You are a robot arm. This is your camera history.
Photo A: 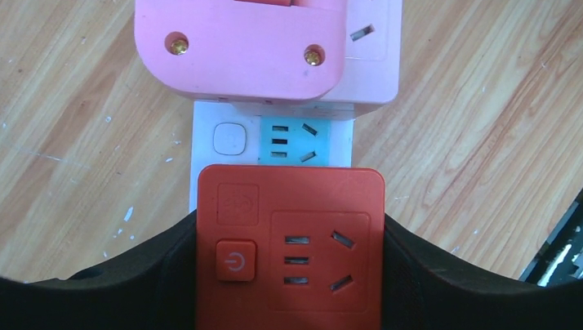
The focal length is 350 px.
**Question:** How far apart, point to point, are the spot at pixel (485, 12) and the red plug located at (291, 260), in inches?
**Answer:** around 7.5 inches

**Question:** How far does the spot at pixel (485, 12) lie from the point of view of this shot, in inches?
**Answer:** around 8.0 inches

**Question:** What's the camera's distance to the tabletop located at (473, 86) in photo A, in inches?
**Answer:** around 8.0 inches

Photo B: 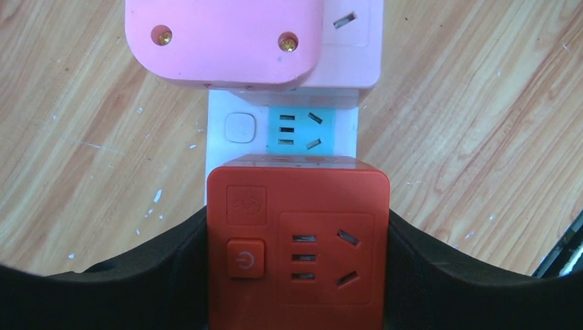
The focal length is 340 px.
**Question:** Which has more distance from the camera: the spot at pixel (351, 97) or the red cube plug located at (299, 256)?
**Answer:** the spot at pixel (351, 97)

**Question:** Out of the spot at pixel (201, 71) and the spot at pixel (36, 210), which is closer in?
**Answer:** the spot at pixel (201, 71)

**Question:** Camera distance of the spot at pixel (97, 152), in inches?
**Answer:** around 8.5 inches

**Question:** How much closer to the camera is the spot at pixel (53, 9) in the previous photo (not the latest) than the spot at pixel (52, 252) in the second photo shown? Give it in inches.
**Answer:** 1.2 inches

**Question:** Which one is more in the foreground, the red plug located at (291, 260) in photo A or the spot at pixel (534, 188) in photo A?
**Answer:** the red plug located at (291, 260) in photo A

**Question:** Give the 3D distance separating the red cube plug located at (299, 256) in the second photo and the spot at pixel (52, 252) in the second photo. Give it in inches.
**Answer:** around 7.7 inches

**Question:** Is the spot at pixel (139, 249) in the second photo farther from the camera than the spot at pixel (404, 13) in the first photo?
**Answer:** no

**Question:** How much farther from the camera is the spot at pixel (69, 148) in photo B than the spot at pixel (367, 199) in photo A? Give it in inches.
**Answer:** 4.3 inches

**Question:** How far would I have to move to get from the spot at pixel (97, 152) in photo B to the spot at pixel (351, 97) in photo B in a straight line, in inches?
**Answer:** around 6.6 inches

